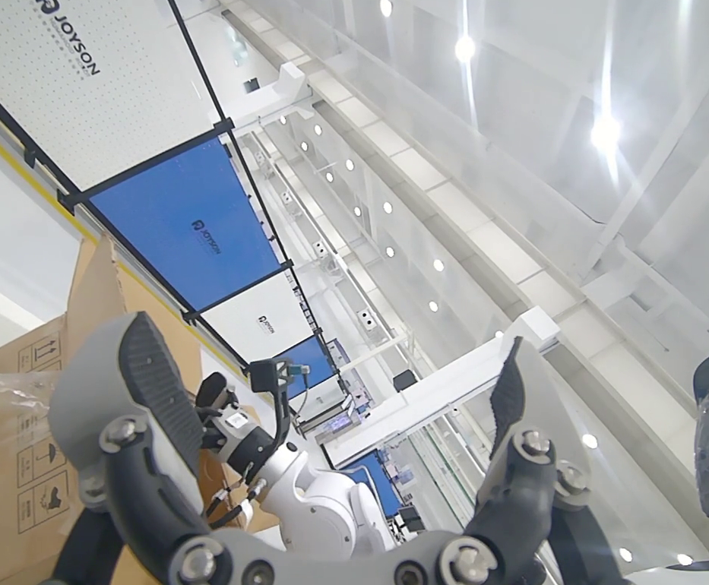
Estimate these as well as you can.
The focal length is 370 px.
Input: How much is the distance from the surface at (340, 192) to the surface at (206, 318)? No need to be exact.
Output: 23 feet
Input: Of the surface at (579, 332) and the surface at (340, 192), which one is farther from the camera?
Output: the surface at (340, 192)
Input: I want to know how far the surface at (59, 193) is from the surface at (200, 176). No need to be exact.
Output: 3 feet
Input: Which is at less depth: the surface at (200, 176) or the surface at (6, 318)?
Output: the surface at (6, 318)
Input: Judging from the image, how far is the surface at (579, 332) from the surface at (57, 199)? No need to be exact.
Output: 23 feet
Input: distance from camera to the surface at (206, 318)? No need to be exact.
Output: 12 feet
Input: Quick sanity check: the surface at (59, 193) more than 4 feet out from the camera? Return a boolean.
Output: true
